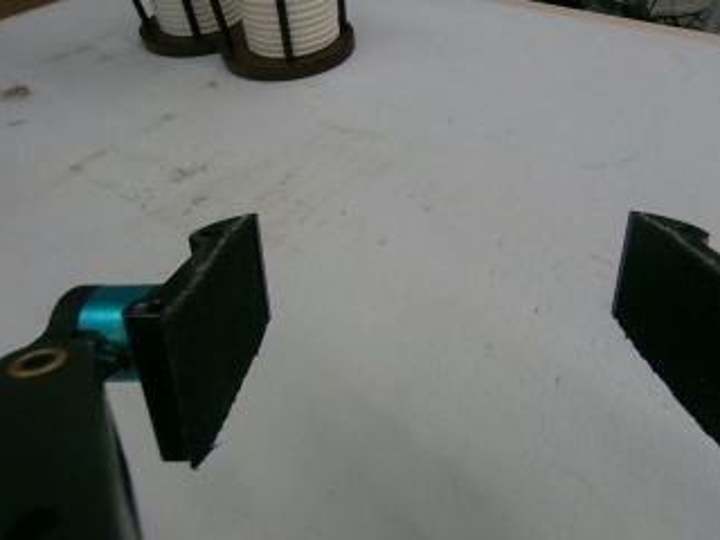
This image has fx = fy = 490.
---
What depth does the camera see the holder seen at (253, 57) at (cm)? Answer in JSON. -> {"result_cm": 38.0}
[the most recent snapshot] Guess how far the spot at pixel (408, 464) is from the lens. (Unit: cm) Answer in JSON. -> {"result_cm": 16.4}
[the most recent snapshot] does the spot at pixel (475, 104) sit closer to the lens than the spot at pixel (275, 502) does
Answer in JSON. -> {"result": false}
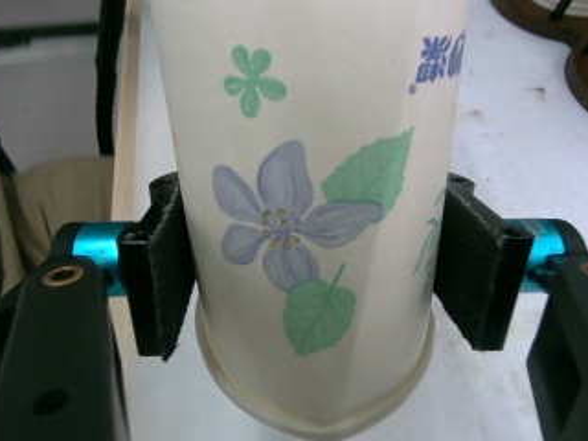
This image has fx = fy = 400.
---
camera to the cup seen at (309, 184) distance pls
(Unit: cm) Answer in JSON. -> {"result_cm": 6.8}
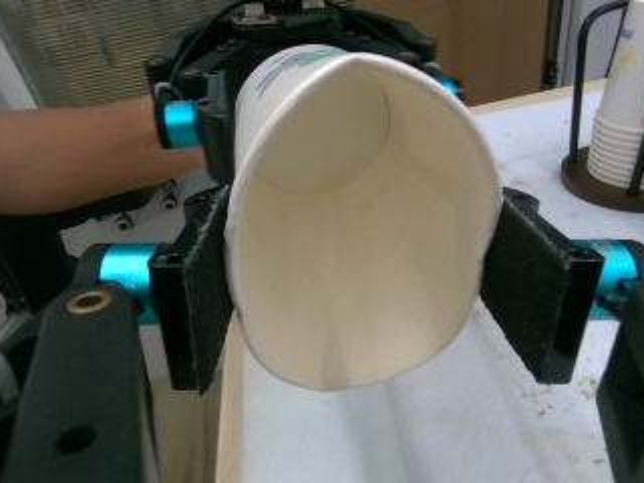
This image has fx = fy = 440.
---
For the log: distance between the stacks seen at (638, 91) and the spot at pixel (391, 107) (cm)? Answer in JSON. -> {"result_cm": 25.4}
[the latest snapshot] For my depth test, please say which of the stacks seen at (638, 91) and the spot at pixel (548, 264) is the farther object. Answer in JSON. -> {"result": "stacks seen at (638, 91)"}
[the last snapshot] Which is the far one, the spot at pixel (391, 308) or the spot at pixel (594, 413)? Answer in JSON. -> {"result": "spot at pixel (594, 413)"}
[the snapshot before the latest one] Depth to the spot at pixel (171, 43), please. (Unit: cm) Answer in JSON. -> {"result_cm": 6.7}
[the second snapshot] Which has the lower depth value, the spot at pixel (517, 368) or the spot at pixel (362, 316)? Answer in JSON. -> {"result": "spot at pixel (362, 316)"}
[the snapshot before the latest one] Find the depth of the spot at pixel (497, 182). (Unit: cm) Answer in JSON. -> {"result_cm": 22.4}
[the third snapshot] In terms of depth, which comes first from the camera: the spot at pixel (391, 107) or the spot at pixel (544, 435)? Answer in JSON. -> {"result": "spot at pixel (391, 107)"}
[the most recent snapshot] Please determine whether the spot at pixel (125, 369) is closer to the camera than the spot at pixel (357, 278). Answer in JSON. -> {"result": true}
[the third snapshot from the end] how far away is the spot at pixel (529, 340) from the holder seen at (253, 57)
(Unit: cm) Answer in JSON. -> {"result_cm": 30.7}
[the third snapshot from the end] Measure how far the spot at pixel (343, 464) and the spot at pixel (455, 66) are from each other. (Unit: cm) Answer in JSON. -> {"result_cm": 30.0}
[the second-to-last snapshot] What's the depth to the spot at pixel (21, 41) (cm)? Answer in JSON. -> {"result_cm": 124.6}
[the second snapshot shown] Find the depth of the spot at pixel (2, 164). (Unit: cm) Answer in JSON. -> {"result_cm": 35.1}
